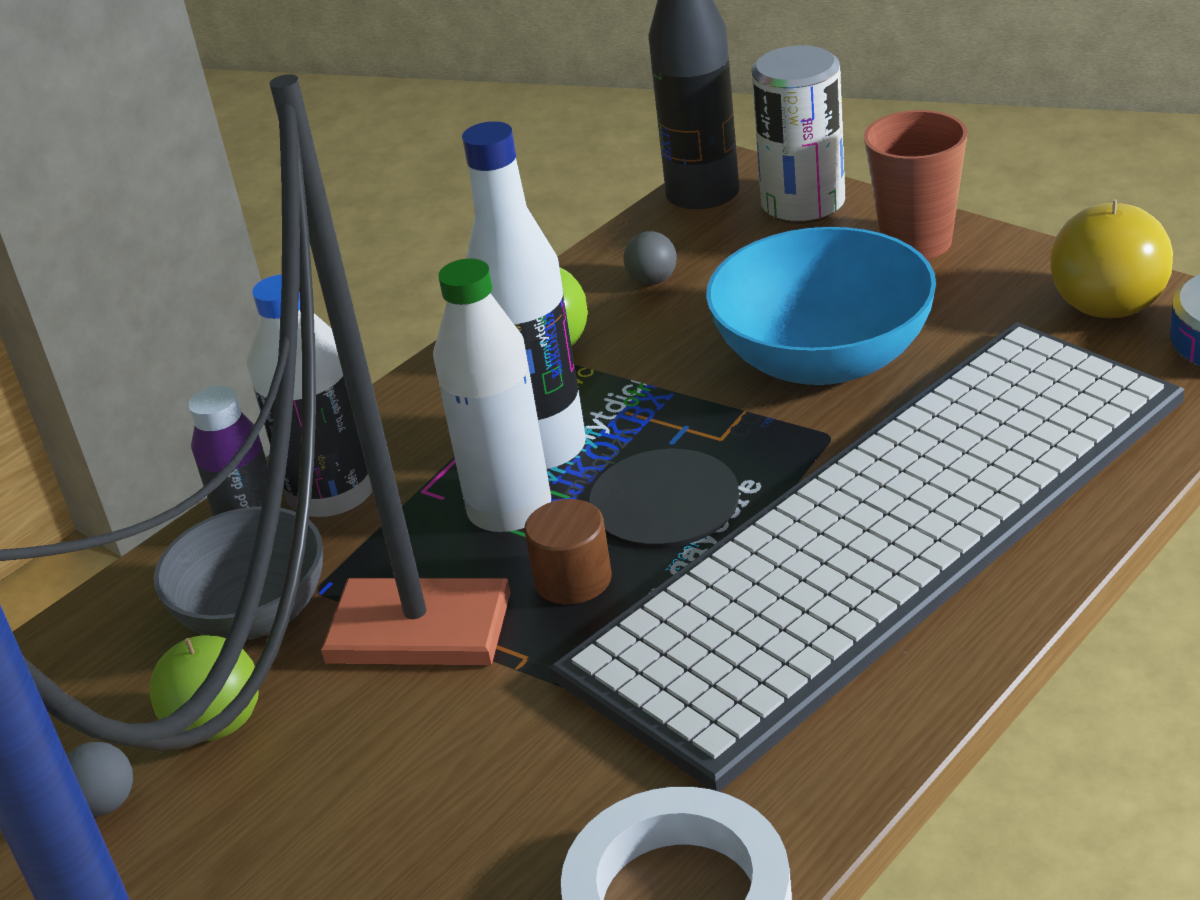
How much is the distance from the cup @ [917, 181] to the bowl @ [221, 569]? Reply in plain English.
Roughly 2 ft in a straight line.
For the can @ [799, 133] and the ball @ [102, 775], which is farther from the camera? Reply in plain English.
The can.
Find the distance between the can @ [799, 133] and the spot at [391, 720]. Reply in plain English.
Straight line: 2 ft.
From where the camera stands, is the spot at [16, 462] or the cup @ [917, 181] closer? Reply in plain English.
Should be the cup @ [917, 181].
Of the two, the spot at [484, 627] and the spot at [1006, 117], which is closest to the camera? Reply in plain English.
It looks like the spot at [484, 627] is nearer.
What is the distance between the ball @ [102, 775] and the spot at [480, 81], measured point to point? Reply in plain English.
The distance is about 10 ft.
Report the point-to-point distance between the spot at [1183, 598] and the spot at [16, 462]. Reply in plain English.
I get 5 ft.
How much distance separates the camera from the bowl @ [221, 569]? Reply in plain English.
4 ft from the camera.
